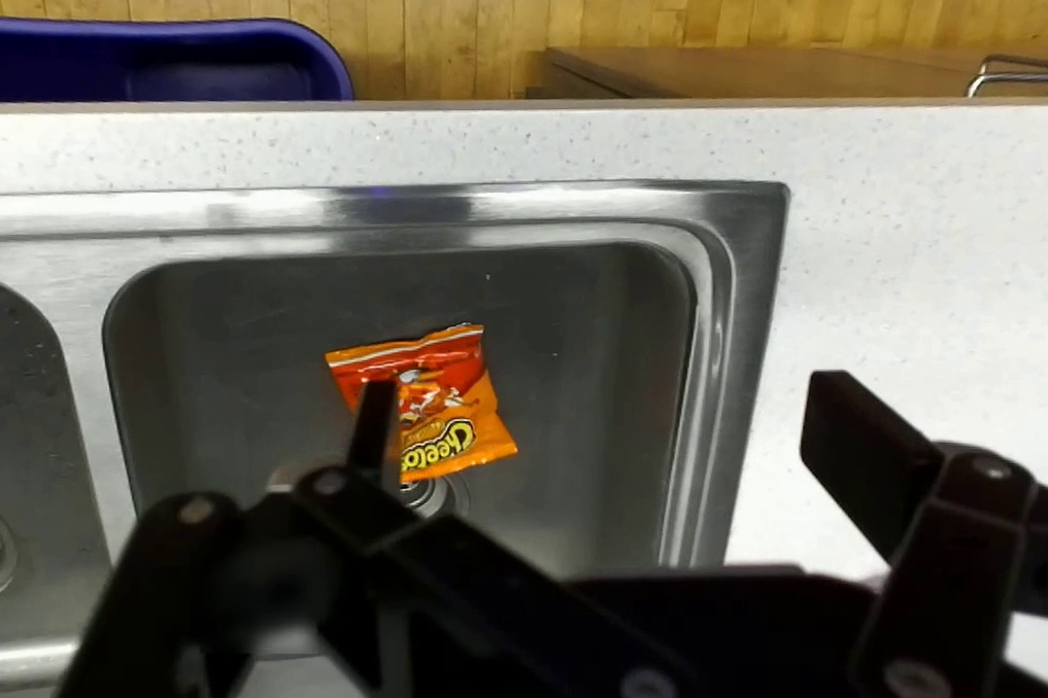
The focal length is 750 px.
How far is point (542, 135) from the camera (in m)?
0.413
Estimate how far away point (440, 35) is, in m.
1.186
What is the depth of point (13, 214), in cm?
38.9
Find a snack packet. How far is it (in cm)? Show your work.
Pixel: (455, 437)
Endpoints: (403, 341), (441, 475)
Size in the image = √((441 − 403)² + (475 − 341)²) = 139 px
Real size ≈ 11.5 cm
Depth = focal length × real size ÷ size in the image = 750 × 11.5 ÷ 139 = 62.1 cm
